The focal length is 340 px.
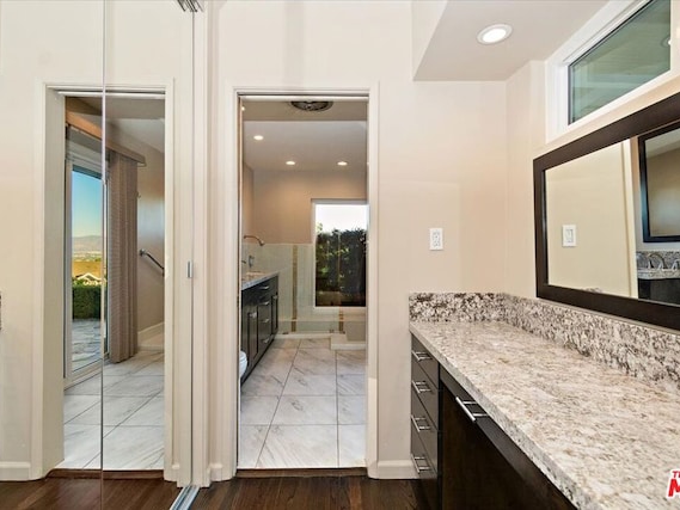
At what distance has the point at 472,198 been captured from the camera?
2012 millimetres

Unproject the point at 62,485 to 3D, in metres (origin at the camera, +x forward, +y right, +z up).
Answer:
(1.51, -1.22, -1.01)

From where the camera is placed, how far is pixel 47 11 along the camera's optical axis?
162cm

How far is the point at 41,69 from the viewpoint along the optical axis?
1.60 m

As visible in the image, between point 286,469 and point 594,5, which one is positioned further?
point 286,469

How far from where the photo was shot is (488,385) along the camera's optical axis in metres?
1.01

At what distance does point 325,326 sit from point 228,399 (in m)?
3.39

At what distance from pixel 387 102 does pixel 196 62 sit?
42.5 inches

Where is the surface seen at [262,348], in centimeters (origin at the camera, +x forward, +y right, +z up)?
(407, -92, -111)

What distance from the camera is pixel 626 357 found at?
112cm

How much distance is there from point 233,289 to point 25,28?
4.97ft

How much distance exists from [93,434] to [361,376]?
2.48 metres

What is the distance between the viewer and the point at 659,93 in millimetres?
1076

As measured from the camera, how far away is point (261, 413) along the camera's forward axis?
108 inches

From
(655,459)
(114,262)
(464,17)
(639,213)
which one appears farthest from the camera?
(114,262)

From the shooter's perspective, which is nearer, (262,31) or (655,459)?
(655,459)

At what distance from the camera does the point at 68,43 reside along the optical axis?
5.49 ft

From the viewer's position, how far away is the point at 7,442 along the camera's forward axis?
4.94 ft

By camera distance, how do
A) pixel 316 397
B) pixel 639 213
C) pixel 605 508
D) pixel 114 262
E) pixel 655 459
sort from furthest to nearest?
pixel 316 397 > pixel 114 262 > pixel 639 213 > pixel 655 459 > pixel 605 508

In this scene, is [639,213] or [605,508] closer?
[605,508]

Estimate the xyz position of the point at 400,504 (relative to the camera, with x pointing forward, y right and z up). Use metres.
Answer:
(1.76, 0.31, -1.28)

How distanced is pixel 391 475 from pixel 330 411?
2.97 feet

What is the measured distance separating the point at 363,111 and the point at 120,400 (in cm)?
274
